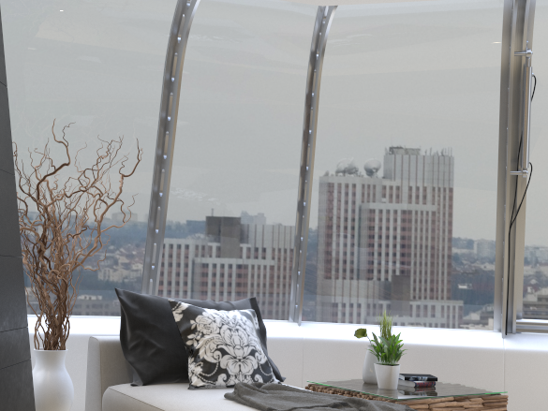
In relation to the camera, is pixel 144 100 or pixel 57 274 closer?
pixel 57 274

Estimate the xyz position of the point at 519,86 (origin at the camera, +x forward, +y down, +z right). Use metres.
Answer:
(6.39, -0.90, 1.86)

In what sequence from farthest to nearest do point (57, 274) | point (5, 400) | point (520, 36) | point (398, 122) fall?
point (398, 122), point (520, 36), point (57, 274), point (5, 400)

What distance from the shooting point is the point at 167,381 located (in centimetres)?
482

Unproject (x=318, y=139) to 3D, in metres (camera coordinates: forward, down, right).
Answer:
(6.85, -0.54, 0.37)

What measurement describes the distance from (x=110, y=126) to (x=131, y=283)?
1.28m

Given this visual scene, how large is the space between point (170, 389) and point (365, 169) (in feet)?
9.55

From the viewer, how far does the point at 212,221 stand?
6.76 m

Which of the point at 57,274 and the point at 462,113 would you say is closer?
the point at 57,274

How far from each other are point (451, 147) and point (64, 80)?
9.94 ft

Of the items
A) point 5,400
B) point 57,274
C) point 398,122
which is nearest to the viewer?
point 5,400

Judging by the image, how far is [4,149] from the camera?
14.0ft

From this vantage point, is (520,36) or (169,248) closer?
(520,36)

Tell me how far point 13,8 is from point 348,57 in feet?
8.39

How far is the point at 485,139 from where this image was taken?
655 centimetres

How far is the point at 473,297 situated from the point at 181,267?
2398 mm

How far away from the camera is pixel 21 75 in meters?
6.06

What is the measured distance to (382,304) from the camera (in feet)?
22.9

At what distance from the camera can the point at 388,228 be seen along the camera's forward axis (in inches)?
270

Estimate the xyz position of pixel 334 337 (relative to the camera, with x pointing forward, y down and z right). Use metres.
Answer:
(6.62, 1.05, 0.48)

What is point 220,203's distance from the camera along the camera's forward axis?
676cm

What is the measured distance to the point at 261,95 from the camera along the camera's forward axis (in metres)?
6.66

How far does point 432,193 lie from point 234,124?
1679mm
